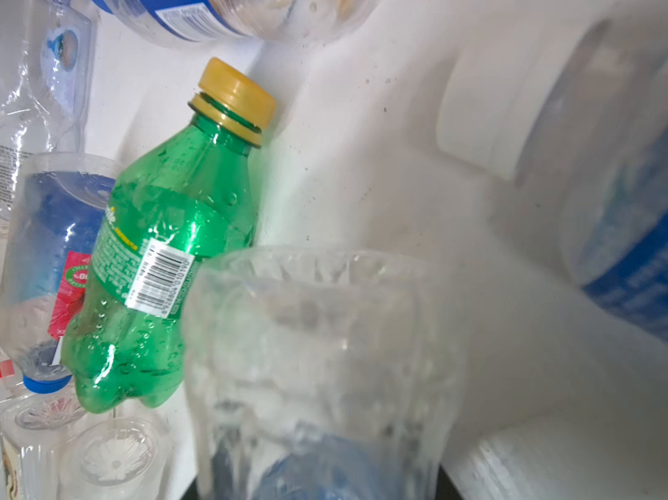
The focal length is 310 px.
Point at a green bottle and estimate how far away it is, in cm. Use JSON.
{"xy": [181, 211], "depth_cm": 12.5}
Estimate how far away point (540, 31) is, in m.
0.062
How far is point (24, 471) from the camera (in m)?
0.214
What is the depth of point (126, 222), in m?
0.126
